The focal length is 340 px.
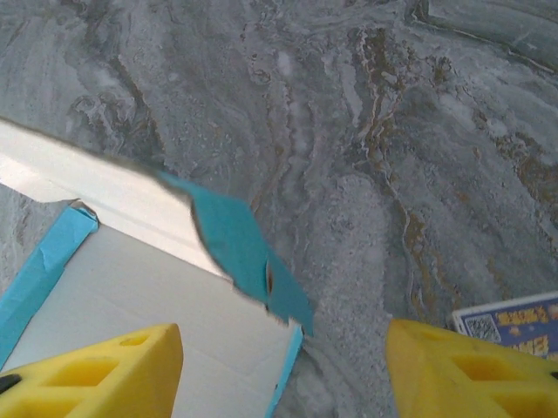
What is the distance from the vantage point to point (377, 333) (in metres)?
0.207

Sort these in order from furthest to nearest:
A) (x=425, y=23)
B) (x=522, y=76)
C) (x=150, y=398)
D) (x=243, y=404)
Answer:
(x=425, y=23) → (x=522, y=76) → (x=243, y=404) → (x=150, y=398)

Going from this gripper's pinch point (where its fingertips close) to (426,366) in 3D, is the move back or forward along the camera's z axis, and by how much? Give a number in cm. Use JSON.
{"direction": "back", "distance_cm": 2.4}

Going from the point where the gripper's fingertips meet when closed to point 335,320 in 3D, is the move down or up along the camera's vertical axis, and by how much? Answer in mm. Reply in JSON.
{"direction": "down", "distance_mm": 35}

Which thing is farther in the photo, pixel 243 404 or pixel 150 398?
pixel 243 404

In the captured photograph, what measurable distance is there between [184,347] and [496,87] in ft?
0.993

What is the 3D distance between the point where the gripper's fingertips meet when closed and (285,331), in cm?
13.2

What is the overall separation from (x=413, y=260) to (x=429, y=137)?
0.099 m

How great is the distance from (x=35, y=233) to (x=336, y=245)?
0.837ft

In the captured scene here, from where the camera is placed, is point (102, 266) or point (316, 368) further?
point (102, 266)

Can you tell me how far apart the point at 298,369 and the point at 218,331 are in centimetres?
5.8

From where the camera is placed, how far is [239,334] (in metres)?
0.223

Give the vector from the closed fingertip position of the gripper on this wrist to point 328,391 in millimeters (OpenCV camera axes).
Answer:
(27, 72, 106)

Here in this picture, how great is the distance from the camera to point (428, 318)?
0.206m

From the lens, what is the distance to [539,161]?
233 mm

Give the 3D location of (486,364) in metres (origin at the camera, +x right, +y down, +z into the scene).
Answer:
(0.044, 0.033, 0.071)

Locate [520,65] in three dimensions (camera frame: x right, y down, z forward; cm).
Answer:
(19.3, -11.5, 27.0)

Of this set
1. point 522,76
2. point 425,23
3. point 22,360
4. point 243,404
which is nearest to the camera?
point 243,404

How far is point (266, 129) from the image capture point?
0.953 feet

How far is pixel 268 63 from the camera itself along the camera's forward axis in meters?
0.324

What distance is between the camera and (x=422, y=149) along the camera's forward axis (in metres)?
0.254

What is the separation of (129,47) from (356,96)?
10.35 inches

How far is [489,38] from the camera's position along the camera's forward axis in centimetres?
28.7

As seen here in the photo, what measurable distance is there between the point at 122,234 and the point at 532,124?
1.059 ft

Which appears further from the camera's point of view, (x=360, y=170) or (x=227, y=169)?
(x=227, y=169)

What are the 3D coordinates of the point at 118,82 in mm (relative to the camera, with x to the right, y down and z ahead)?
(-170, -134, 355)

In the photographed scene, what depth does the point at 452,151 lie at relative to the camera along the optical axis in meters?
0.249
